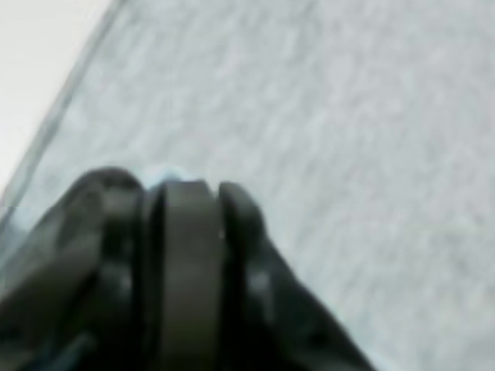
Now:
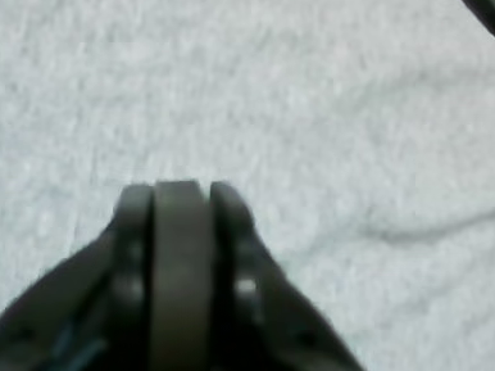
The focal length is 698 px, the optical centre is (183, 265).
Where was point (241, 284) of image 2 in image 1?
on the gripper
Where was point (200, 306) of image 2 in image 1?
on the gripper
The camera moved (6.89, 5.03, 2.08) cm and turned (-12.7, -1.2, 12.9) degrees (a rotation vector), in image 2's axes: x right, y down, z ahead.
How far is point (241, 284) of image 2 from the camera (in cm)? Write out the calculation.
Same point in image 1: it moves with the camera, so can't triangulate
Depth by eye: about 9.4 cm
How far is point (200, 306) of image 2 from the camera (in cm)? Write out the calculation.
Same point in image 1: it moves with the camera, so can't triangulate
Depth by eye: about 9.6 cm
